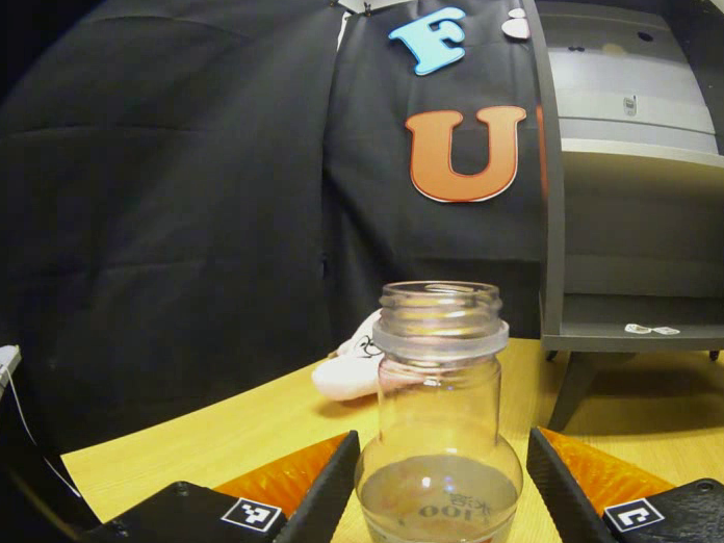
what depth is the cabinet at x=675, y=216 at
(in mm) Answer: approximately 318 millimeters
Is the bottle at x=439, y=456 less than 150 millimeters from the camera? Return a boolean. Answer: true
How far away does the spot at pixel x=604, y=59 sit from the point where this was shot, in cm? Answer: approximately 36.6 centimeters
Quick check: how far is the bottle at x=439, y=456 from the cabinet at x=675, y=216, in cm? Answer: approximately 51.1 centimeters
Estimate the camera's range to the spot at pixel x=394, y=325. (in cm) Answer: approximately 9.4 centimeters
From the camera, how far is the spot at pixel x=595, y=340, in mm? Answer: approximately 203 millimeters
